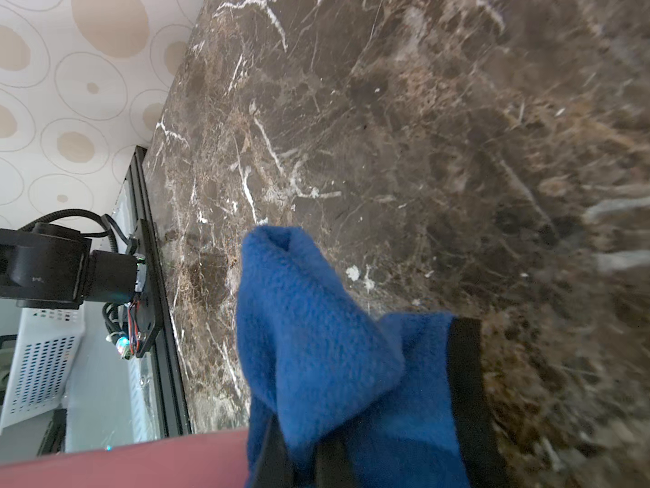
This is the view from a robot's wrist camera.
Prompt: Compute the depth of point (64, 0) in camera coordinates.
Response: 43.2 cm

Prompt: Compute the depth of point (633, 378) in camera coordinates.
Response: 10.1 cm

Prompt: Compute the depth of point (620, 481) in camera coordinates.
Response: 9.8 cm

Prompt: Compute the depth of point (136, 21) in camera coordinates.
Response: 48.8 cm

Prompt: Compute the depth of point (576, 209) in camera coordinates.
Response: 11.8 cm

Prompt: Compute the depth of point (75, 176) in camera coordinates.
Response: 57.3 cm

